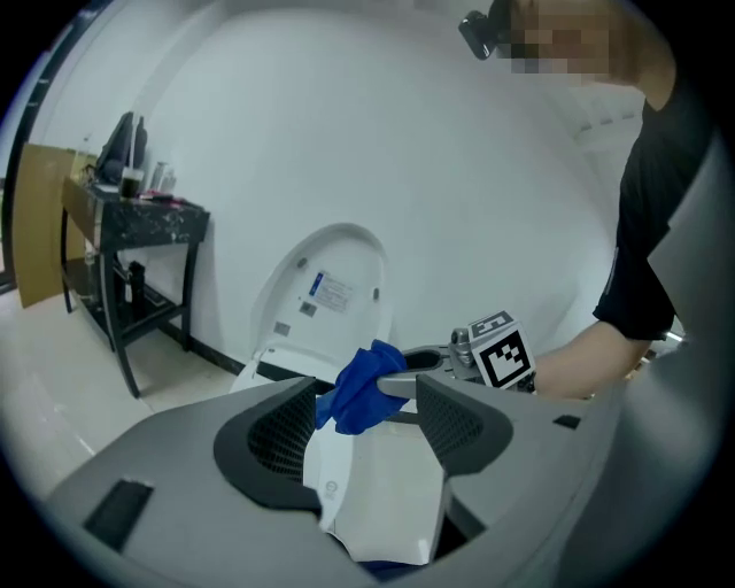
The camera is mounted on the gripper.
Between the point at (498, 334) and the point at (307, 256), which is further from where the shot was taken?
the point at (307, 256)
Between the point at (285, 287) and the point at (451, 325), which is further from where the shot was taken?
the point at (451, 325)
Between the point at (474, 362) and the point at (381, 317), which is further from where the shot was taken?
the point at (381, 317)
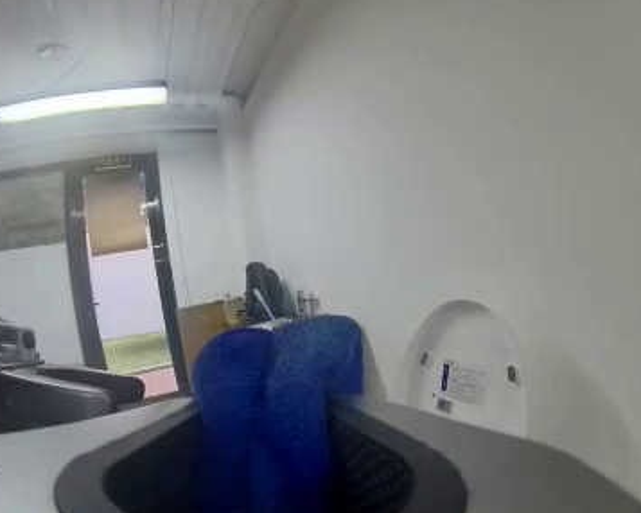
Between the point at (99, 361) and the point at (453, 377), which is further from where the shot was taken?
the point at (99, 361)
Between the point at (198, 61) and the point at (167, 198), which is further from where the shot was taken?
the point at (167, 198)
Between the point at (449, 101) and the point at (349, 135), which is further from where the shot was taken?
the point at (349, 135)
